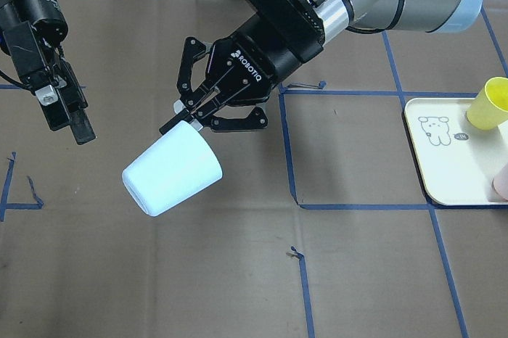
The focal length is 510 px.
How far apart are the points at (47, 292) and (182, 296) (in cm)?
20.7
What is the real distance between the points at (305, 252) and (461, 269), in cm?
25.4
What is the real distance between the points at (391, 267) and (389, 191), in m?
0.136
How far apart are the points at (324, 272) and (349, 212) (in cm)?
11.7
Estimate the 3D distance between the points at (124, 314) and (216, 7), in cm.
64.9
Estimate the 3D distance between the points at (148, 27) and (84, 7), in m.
0.143
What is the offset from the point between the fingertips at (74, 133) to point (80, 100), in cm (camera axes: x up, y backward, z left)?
3.8, -4.9, 0.5
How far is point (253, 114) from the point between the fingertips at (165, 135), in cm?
9.6
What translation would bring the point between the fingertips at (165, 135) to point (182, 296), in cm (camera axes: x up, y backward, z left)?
-24.9, -23.9, -1.3
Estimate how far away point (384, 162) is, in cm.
91.6
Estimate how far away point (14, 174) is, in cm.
87.1
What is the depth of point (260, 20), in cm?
52.0
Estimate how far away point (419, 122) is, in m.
0.955
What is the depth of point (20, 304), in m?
0.767
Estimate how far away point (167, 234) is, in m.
0.830
